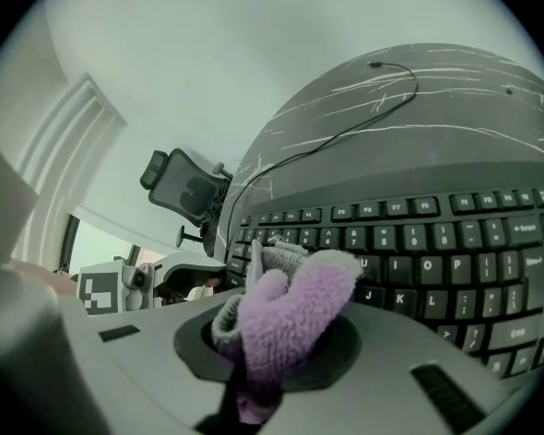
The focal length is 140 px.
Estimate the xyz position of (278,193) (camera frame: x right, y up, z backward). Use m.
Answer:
(0.010, 0.034, -0.201)

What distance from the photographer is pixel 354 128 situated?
155 millimetres

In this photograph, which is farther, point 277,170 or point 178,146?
point 178,146

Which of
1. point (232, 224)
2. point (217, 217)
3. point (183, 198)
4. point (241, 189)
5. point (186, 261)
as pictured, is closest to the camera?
point (186, 261)

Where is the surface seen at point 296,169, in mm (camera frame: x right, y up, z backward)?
(36, 71, -199)

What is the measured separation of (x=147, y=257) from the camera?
127.9 centimetres

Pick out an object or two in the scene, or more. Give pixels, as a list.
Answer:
- table (431, 106)
- fluffy purple cloth (284, 322)
- keyboard (450, 253)
- thin black cable (343, 133)

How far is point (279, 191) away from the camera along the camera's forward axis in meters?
0.20

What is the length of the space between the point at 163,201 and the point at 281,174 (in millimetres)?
1267

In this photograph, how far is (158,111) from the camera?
69.7 centimetres

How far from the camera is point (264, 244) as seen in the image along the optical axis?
14.7 cm

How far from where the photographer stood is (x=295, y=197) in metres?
0.14

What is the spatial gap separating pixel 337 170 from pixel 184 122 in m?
1.12

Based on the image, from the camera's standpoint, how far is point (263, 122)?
690mm

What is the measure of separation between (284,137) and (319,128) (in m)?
0.08

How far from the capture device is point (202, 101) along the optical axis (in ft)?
1.98

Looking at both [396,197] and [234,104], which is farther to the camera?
[234,104]

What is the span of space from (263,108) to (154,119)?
3.072 ft
